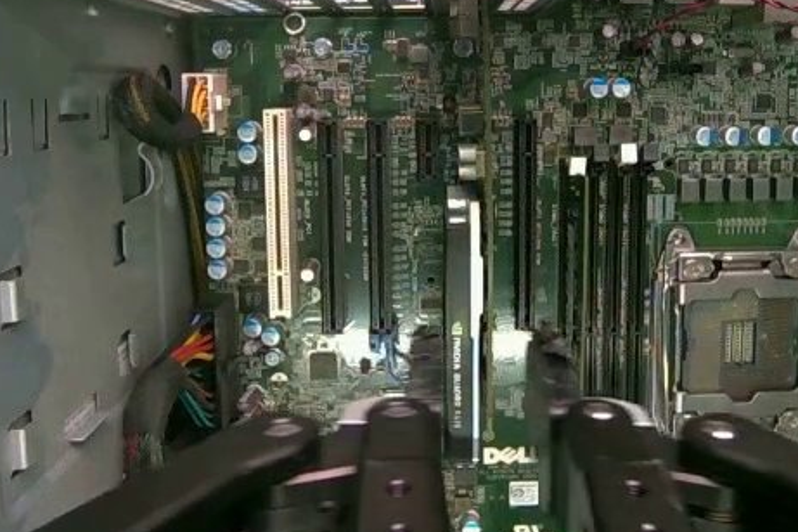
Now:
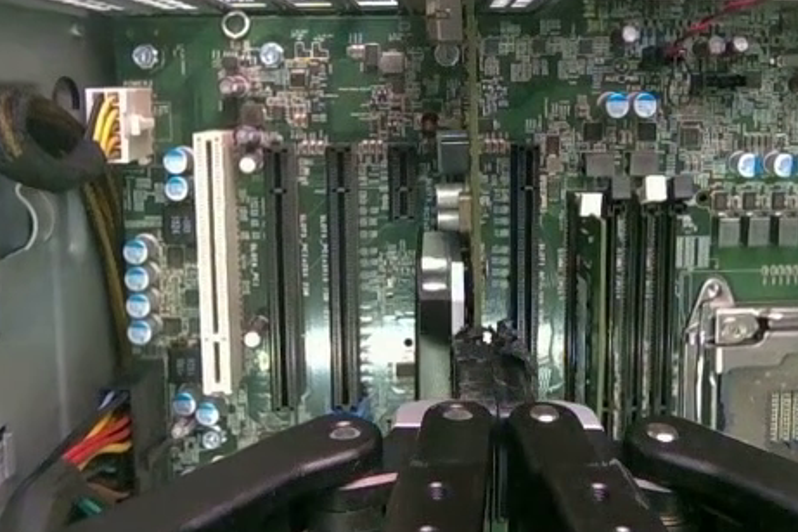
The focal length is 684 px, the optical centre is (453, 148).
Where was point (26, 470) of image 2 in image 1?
[145, 363]
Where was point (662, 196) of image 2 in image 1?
[634, 160]
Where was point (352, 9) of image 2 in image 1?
[388, 11]
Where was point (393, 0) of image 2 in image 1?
[420, 4]
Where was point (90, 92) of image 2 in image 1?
[185, 76]
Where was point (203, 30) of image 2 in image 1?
[268, 28]
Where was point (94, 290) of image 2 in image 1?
[180, 235]
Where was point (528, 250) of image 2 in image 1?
[528, 205]
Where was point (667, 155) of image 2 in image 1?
[640, 128]
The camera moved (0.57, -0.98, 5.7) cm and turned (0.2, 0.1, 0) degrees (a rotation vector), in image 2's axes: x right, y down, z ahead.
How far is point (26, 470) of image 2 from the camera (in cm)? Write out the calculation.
Match in image 1: (145, 363)
Lens distortion: small
With the camera's turn undone = (145, 363) rotated by (-0.2, -0.1, 0) degrees = (143, 366)
Shift in x = 143 - 26 = 117 px
Pixels from centre = 143 - 453 = -310 px
Depth = (focal length * move right - pixels from centre * move ahead) / shift = (684 * 0.57 - (-310) * 5.7) / 117 = (389.88 - (-1767)) / 117 = 2156.88 / 117 = 18.4 cm
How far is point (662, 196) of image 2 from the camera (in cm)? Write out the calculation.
Match in image 1: (634, 160)
Lens distortion: small
With the camera's turn undone = (634, 160) rotated by (-0.2, -0.1, 0) degrees = (633, 162)
Shift in y = 162 - 196 = -34 px
Pixels from centre = 162 - 148 = 14 px
Depth = (focal length * move down - pixels from centre * move ahead) / shift = (684 * (-0.98) - 14 * 5.7) / (-34) = (-670.32 - 79.8) / (-34) = -750.12 / (-34) = 22.1 cm
